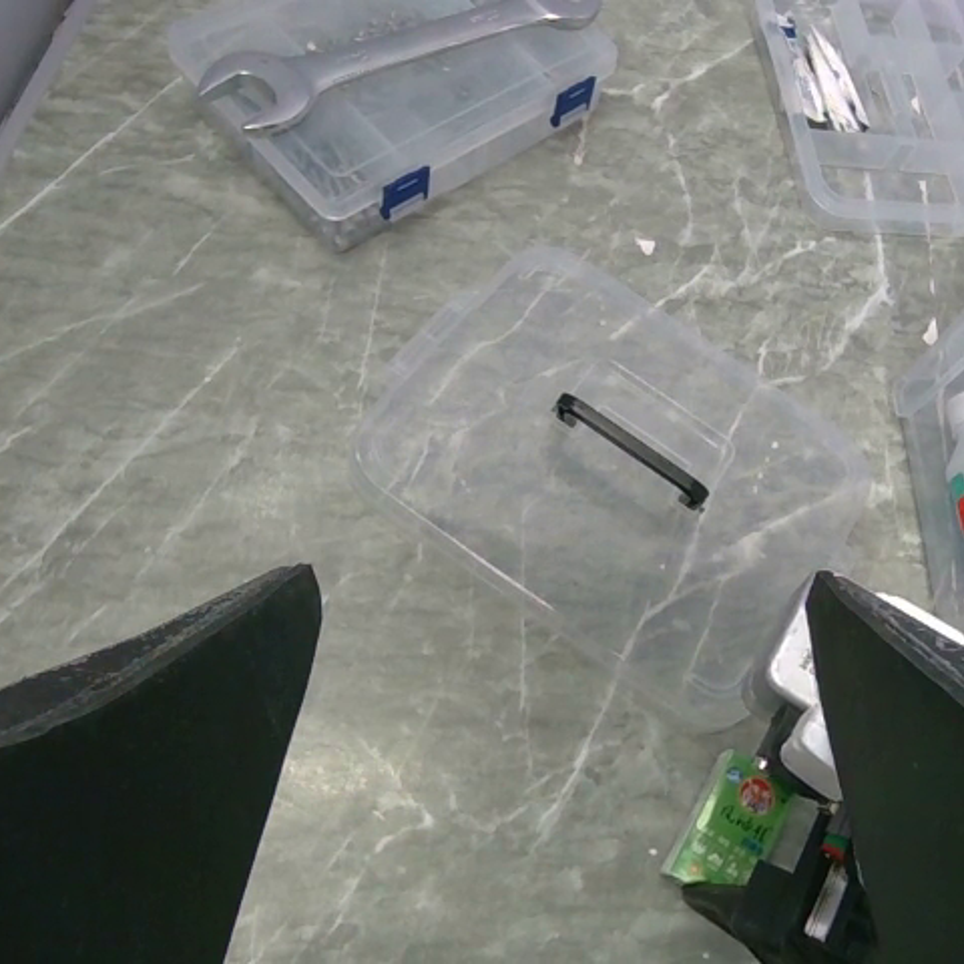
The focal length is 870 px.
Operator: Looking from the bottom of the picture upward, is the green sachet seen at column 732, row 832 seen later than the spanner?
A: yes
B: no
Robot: B
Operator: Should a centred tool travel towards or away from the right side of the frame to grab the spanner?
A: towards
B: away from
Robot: B
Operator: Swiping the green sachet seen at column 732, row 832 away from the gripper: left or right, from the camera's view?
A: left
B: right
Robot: B
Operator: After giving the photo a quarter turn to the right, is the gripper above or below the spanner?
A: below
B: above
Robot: A
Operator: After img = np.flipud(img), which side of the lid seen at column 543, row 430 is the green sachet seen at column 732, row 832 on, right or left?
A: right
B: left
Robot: A
